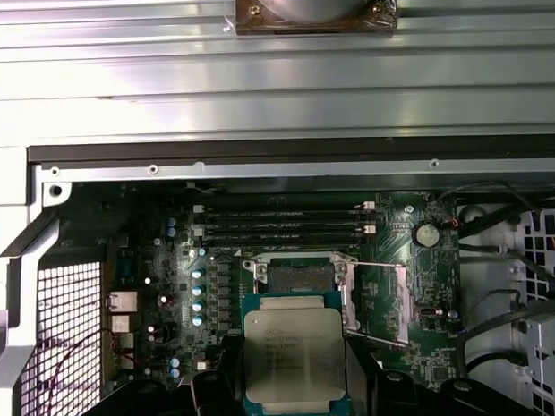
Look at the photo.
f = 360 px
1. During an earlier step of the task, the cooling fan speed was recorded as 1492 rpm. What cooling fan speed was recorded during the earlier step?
1492 rpm
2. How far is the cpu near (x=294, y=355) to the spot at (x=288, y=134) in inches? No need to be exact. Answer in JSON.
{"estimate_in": 9}
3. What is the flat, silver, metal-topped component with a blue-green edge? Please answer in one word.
Processor
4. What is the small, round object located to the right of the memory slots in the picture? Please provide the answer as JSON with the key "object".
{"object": "coin cell battery"}
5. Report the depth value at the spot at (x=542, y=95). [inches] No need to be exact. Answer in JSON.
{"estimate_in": 13}
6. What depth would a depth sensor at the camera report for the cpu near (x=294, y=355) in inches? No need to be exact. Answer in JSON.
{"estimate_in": 6}
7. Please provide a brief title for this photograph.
Gripper Holding a Processor Inside a Computer
